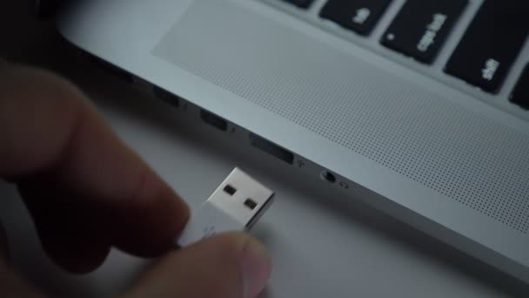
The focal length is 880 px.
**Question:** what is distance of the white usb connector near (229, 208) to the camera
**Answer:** Approx. 20.8 cm.

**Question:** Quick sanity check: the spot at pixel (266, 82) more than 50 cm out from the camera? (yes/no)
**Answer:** No.

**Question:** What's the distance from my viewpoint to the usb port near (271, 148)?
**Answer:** Approx. 21.9 cm.

